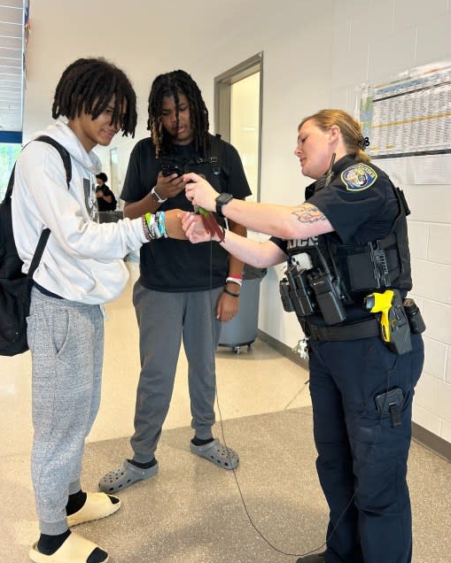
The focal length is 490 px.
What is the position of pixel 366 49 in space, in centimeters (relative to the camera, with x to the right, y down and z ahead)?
(82, -136, 283)

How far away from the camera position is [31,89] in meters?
7.96

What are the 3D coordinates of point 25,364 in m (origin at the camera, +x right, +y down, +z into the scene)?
(-1.55, 0.64, 3.77)

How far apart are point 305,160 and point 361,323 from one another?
554mm

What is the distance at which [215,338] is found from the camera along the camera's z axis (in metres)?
2.28

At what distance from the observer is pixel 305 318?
4.78 feet

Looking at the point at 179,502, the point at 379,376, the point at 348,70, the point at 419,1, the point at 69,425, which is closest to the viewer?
the point at 379,376

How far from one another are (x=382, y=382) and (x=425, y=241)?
1.41 metres

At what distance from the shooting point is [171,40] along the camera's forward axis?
4.86 metres

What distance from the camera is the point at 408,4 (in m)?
2.51

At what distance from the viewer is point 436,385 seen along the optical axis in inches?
98.6

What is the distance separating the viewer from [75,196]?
1511 mm

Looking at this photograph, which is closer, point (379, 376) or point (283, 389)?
point (379, 376)

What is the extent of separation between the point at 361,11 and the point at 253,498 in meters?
2.73

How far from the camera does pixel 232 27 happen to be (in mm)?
4376

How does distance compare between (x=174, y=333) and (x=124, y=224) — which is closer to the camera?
(x=124, y=224)

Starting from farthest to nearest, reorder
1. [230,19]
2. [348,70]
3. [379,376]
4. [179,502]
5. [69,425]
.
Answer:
1. [230,19]
2. [348,70]
3. [179,502]
4. [69,425]
5. [379,376]

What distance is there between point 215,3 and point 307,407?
3144mm

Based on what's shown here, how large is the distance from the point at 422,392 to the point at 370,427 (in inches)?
56.3

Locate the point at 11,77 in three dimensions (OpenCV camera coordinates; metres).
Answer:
(-3.32, -3.16, 7.59)

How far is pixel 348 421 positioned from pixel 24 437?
195 centimetres

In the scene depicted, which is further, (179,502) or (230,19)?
(230,19)

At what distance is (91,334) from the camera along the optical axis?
1623 millimetres
